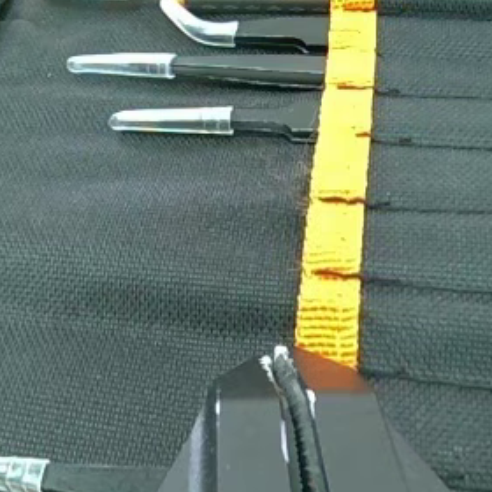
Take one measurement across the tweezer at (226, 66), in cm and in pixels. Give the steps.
True span ≈ 5.9 cm
Edges: (74, 56), (323, 73)
Span in pixels = sqrt((323 - 74)^2 + (73 - 56)^2) = 250 px
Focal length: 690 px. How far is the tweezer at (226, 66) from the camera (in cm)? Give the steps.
Depth = focal length * true span / span in pixels = 690 * 5.9 / 250 = 16.3 cm
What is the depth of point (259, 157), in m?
0.140
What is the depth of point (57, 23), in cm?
17.5
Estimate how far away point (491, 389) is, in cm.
10.8
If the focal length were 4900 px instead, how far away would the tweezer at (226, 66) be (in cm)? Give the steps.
Depth = focal length * true span / span in pixels = 4900 * 5.9 / 250 = 115.6 cm
